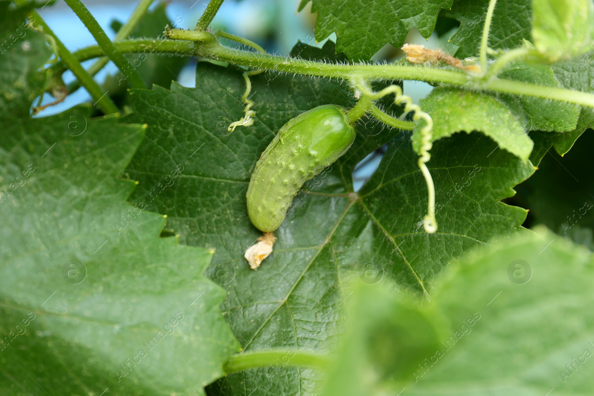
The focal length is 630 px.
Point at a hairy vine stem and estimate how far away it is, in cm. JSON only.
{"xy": [274, 360], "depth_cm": 25.6}
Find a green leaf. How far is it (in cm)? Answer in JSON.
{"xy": [473, 118], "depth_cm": 26.2}
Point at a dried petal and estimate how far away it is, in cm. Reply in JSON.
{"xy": [260, 250], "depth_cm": 32.7}
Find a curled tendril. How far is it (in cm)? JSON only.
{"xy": [424, 143], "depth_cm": 26.1}
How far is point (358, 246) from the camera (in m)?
0.334
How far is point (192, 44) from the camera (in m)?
0.315
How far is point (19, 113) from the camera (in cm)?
25.4
